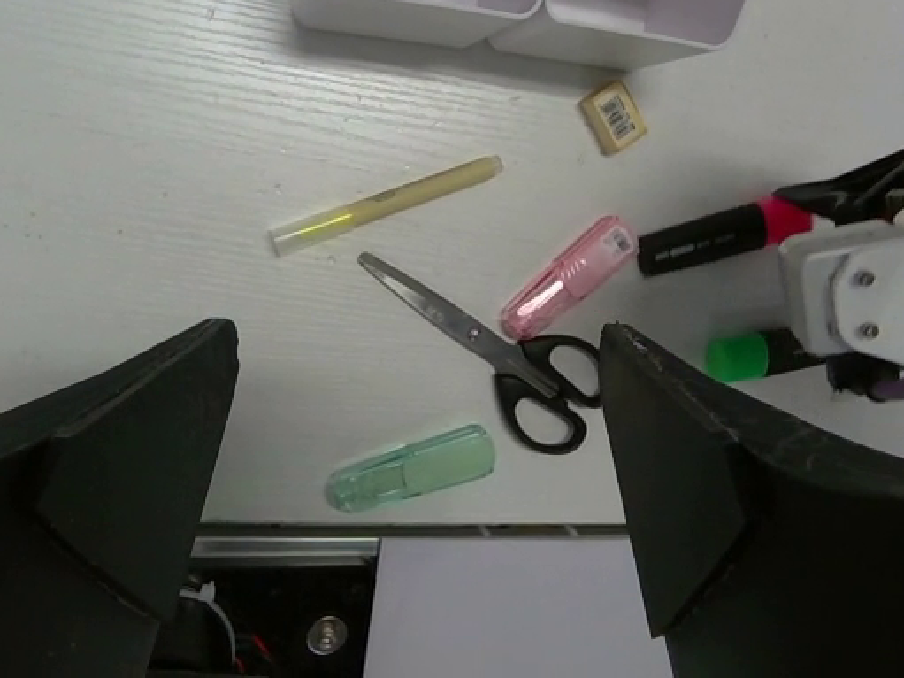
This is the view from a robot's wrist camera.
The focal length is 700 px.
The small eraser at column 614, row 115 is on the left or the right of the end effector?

The small eraser at column 614, row 115? right.

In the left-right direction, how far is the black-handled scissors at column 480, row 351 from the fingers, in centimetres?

Maybe 2.6 cm to the right.

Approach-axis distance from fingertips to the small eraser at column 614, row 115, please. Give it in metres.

Still 0.207 m.

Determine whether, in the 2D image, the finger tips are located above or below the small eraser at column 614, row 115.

In the 2D image, the finger tips are below the small eraser at column 614, row 115.

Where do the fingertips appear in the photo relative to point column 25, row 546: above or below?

In the photo, the fingertips are above point column 25, row 546.

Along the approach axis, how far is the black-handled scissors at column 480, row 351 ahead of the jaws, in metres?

That'd be 0.112 m.

